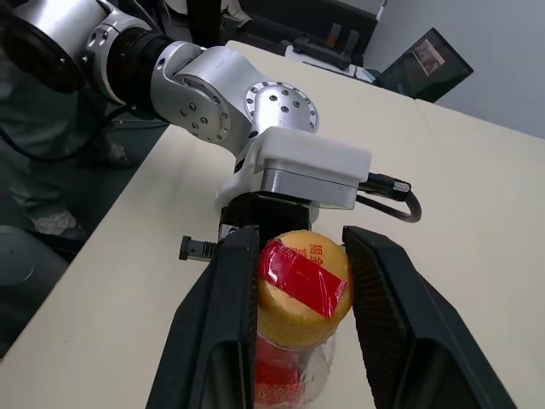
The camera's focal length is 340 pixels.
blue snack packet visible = no
depth at pixel (137,60) (centimeters) = 23.7
yellow-red cap (x, y) = (302,277)
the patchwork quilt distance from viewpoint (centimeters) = no patchwork quilt visible
